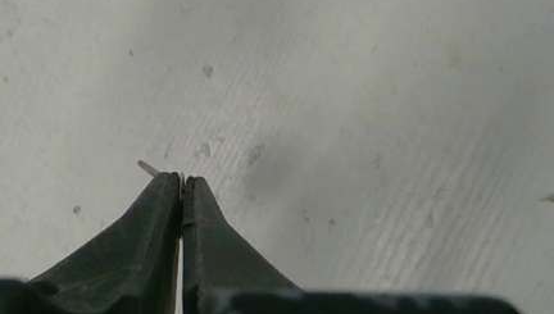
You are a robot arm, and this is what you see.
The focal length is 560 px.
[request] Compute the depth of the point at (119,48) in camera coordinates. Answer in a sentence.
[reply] Looking through the camera, the point at (119,48) is about 26.0 cm away.
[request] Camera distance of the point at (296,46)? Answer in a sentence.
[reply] The distance between the lens and the point at (296,46) is 25.4 cm.
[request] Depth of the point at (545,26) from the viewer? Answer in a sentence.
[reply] The point at (545,26) lies at roughly 24.6 cm from the camera.
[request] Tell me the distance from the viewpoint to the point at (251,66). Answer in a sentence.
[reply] The distance from the camera to the point at (251,66) is 25.6 cm.
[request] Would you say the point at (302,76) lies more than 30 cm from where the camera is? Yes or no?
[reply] no
